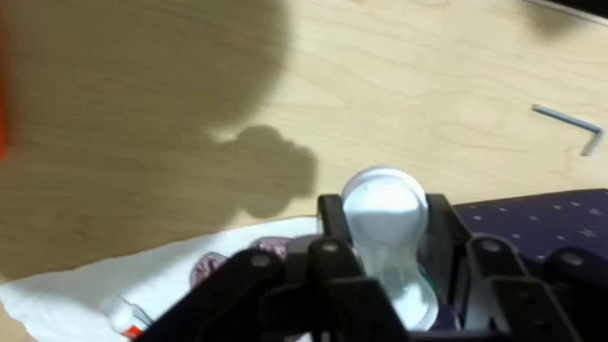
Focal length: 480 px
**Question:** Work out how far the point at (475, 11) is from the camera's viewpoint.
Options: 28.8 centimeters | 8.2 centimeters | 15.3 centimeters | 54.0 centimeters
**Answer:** 28.8 centimeters

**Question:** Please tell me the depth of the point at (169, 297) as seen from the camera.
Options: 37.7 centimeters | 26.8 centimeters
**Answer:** 37.7 centimeters

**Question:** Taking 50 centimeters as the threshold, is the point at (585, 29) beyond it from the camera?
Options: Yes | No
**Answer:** No

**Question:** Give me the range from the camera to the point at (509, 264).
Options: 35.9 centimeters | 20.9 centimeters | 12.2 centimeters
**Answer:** 12.2 centimeters

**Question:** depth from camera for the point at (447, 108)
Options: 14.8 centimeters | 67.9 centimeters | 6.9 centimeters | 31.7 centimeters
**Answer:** 31.7 centimeters

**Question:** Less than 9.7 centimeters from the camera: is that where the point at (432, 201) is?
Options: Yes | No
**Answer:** No

